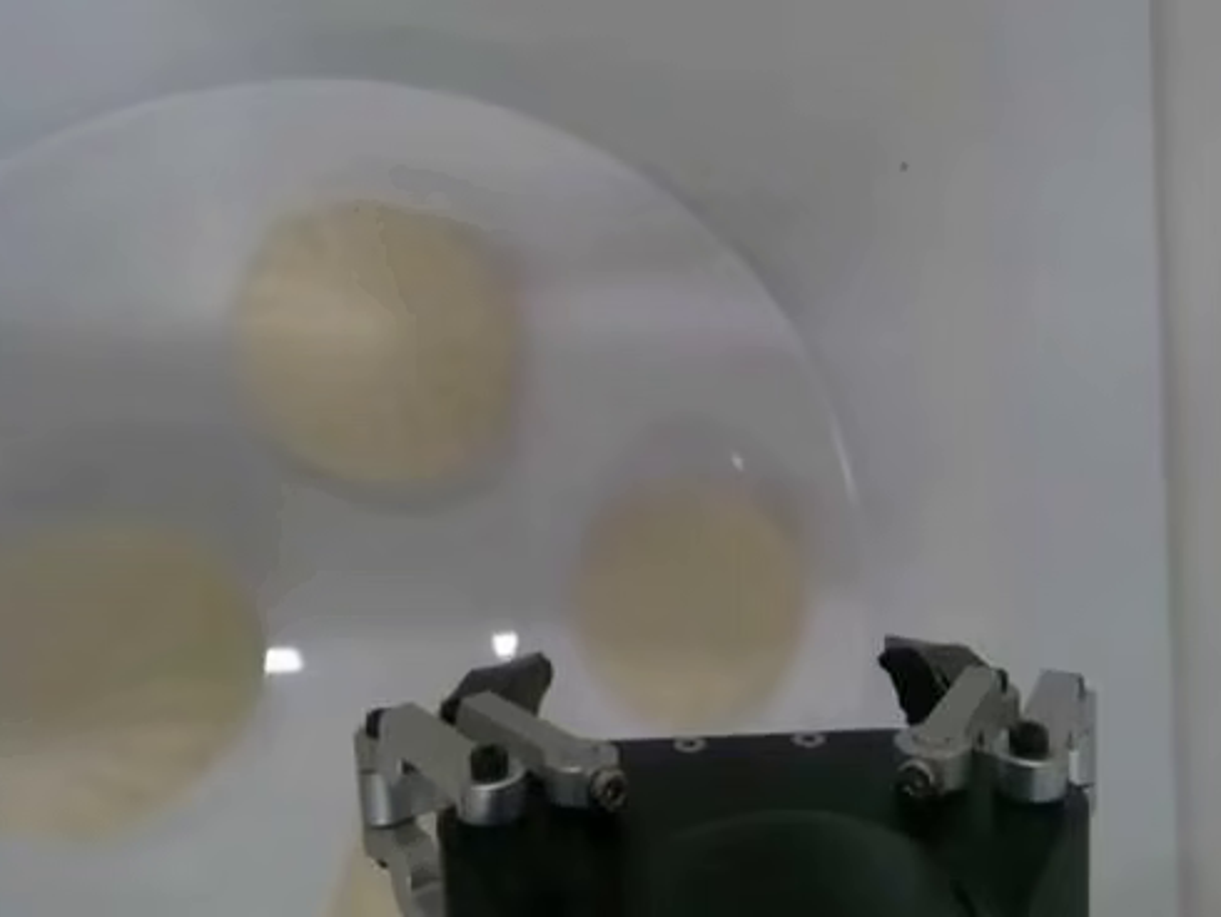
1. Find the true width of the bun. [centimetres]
8.7
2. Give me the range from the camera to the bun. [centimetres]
29.3
